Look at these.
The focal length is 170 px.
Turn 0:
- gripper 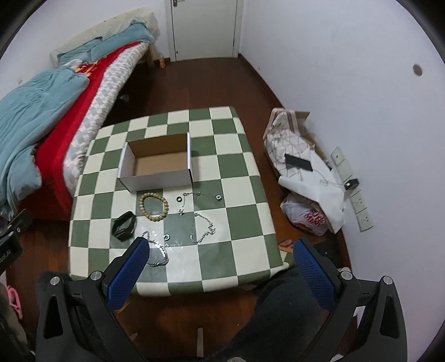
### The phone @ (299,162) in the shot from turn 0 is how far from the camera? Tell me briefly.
76.4 cm, roughly.

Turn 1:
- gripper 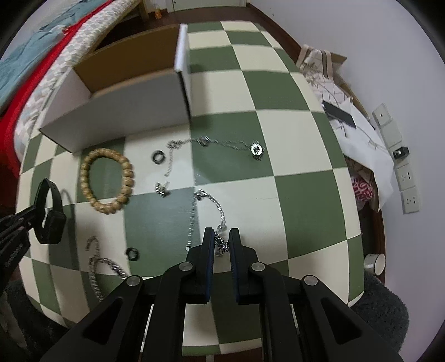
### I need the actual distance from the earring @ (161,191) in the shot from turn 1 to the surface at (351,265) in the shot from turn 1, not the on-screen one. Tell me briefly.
21.3 cm or so.

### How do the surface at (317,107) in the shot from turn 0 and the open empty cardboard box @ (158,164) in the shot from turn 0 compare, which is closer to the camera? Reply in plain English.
Looks like the open empty cardboard box @ (158,164) in the shot from turn 0.

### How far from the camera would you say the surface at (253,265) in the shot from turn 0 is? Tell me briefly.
I'd estimate 33.7 cm.

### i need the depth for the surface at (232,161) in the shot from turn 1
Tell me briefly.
About 15.9 cm from the camera.

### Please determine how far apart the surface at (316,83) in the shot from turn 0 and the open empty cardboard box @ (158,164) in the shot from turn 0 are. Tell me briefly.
Approximately 94.9 cm.

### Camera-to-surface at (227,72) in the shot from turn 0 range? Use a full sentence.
The surface at (227,72) in the shot from turn 0 sits about 159.4 cm away.

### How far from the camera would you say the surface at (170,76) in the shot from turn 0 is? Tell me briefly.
About 152.6 cm.

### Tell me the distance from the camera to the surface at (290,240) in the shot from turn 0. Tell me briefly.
That's 77.4 cm.

